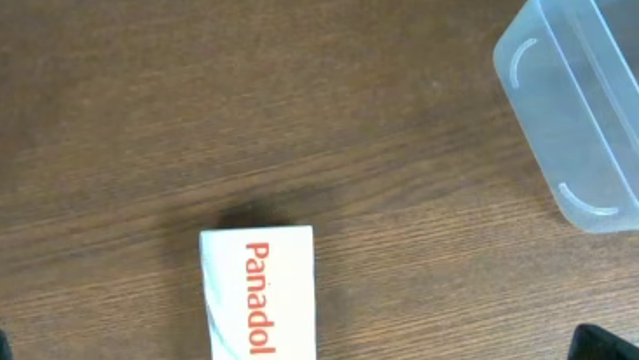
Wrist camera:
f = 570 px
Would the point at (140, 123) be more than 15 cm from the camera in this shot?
Yes.
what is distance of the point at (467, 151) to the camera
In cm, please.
30
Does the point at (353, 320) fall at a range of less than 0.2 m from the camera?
No.
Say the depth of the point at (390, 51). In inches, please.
12
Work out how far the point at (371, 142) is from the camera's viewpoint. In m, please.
0.29
